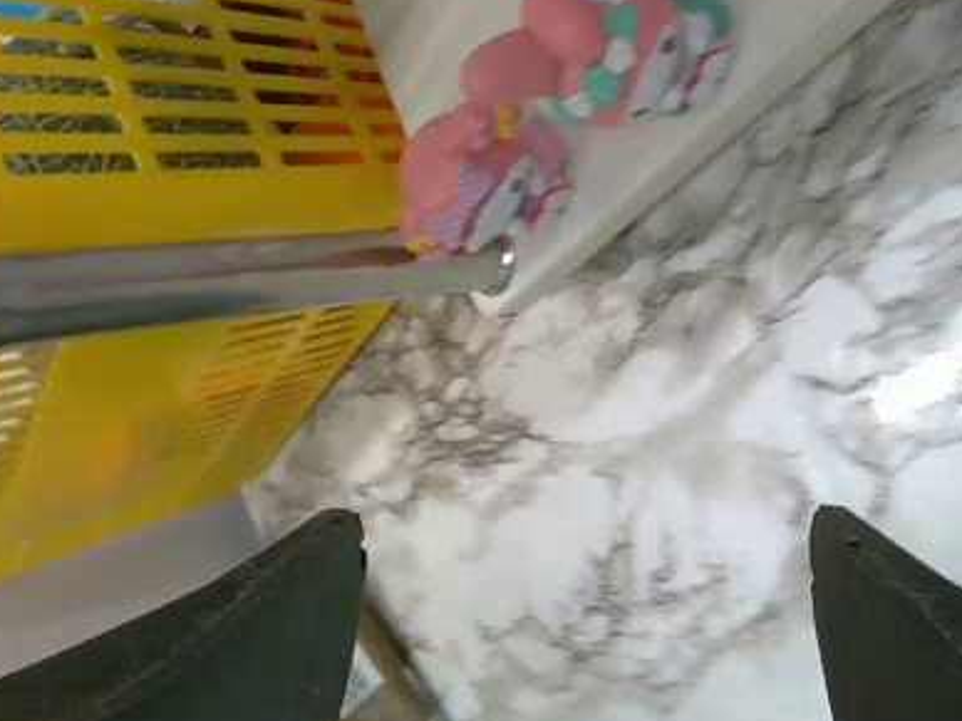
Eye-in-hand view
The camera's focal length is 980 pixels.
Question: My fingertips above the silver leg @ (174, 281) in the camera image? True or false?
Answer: False

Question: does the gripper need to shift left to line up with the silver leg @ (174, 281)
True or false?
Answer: True

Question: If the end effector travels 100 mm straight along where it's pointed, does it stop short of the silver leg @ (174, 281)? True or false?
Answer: True

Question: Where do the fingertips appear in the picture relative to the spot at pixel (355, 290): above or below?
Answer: Below

